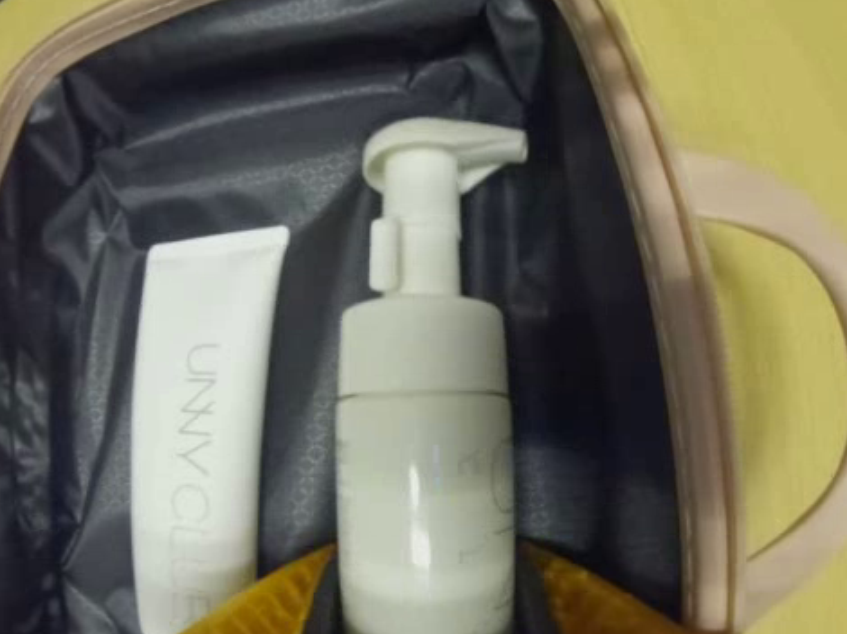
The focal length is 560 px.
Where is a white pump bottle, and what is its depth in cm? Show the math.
Location: (424, 350)
Edge pixels: (335, 439), (510, 443)
Apparent span = √((510 - 335)² + (443 - 439)²) = 175 px
True span ≈ 4.4 cm
Depth = focal length · true span / apparent span = 560 · 4.4 / 175 = 14.1 cm
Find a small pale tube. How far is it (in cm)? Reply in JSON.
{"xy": [208, 292], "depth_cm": 19.6}
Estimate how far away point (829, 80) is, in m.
0.230
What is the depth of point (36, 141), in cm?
18.6
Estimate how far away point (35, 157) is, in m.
0.187
